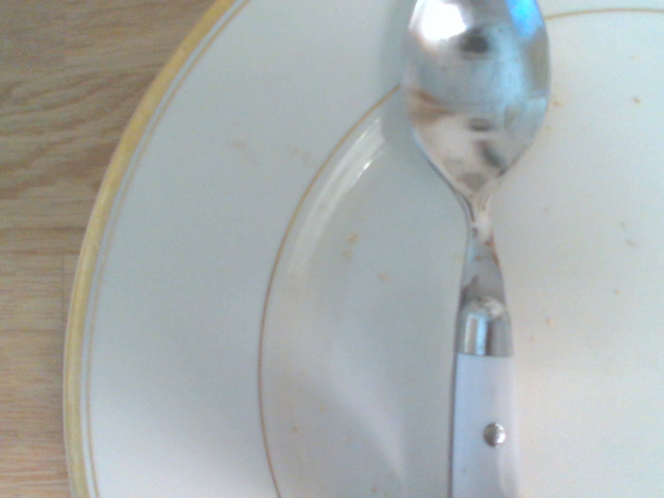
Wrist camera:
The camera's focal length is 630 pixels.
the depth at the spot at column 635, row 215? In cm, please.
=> About 16 cm
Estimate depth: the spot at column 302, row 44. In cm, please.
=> About 15 cm
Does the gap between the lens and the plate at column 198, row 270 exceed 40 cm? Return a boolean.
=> False
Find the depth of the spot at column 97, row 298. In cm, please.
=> About 15 cm
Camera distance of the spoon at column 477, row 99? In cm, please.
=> About 15 cm
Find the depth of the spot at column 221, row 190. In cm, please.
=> About 15 cm
